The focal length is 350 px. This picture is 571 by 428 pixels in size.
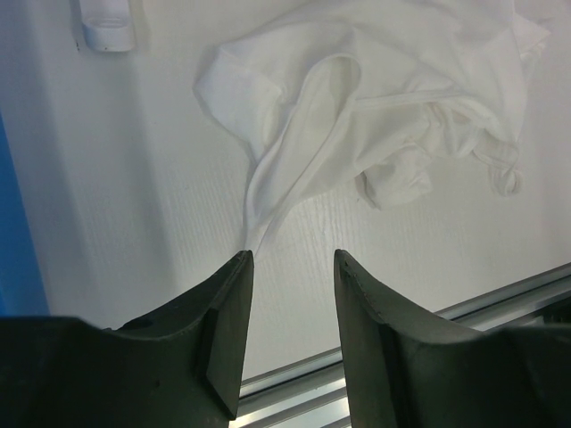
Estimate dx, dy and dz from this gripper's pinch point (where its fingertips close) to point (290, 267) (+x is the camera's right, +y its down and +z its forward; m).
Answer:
(-0.001, 0.026, 0.143)

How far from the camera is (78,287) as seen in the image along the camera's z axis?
0.247 metres

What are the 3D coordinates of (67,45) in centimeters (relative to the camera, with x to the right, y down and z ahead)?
(-14.9, -11.4, 23.1)

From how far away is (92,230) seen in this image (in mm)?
246

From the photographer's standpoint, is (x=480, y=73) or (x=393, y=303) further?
(x=480, y=73)

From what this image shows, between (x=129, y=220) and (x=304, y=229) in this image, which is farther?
(x=304, y=229)

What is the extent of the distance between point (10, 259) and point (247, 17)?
228 mm

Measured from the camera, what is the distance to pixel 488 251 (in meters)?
0.352

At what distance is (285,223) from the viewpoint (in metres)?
0.288

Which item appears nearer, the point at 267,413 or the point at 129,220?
the point at 129,220

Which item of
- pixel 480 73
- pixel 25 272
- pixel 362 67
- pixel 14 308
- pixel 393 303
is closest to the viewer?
pixel 393 303

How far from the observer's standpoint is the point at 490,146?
0.330 metres

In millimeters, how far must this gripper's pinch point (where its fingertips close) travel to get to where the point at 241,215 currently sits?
134

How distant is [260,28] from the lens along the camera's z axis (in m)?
0.263

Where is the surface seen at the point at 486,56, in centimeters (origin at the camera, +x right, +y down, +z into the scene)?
(16.8, -13.5, 29.5)

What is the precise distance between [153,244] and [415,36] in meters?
0.266

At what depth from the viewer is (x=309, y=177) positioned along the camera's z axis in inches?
11.21

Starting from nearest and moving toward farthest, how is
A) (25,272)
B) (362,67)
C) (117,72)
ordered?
(25,272)
(117,72)
(362,67)

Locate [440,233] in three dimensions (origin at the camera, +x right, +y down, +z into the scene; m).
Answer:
(0.144, 0.018, 0.333)

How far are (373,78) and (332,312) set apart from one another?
199mm

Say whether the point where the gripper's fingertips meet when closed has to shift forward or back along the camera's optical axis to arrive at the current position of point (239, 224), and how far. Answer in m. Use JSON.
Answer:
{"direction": "forward", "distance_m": 0.127}

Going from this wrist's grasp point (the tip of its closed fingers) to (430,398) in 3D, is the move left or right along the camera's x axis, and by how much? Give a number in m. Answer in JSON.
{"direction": "right", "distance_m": 0.020}

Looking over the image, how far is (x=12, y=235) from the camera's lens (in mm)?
210

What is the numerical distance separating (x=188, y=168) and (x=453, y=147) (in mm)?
219

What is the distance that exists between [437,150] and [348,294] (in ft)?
0.772

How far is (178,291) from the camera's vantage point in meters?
0.268

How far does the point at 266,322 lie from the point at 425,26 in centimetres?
27.8
